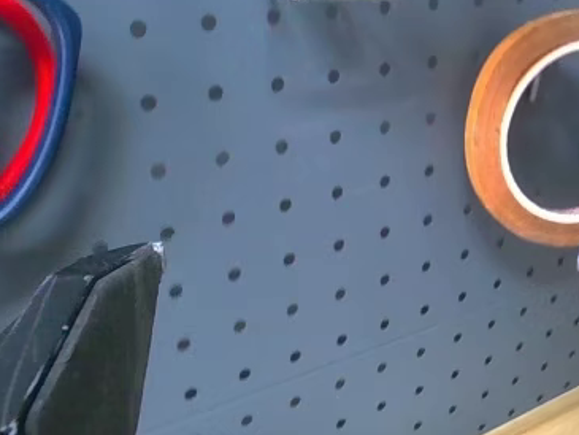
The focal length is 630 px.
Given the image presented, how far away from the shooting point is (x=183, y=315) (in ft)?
0.858

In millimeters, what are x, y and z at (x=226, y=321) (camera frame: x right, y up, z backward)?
(-27, -45, -273)

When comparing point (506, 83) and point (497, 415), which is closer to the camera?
point (506, 83)

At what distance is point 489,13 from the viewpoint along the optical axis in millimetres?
276

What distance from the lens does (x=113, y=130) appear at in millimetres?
225

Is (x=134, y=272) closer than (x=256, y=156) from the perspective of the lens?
Yes

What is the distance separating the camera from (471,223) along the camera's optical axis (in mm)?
314

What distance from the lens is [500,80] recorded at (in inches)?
10.34

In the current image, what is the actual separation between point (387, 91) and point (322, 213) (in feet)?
0.196

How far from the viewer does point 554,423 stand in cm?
38.0

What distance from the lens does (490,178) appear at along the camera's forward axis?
0.276 metres

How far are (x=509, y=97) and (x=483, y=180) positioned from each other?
0.038 m

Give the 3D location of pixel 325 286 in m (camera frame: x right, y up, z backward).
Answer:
(0.017, -0.032, -0.289)

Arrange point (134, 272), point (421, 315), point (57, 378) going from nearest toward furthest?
point (57, 378), point (134, 272), point (421, 315)

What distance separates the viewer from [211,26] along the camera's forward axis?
0.748 feet

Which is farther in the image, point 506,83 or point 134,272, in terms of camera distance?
point 506,83

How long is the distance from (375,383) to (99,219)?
0.169 meters

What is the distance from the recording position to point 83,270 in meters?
0.086

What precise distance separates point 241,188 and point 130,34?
7.3 cm

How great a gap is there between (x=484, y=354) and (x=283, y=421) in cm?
12.7

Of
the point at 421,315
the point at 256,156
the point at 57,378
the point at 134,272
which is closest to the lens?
the point at 57,378

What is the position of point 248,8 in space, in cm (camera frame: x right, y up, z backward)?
(-1.5, 7.7, -23.1)

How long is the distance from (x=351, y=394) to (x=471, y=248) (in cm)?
9.7
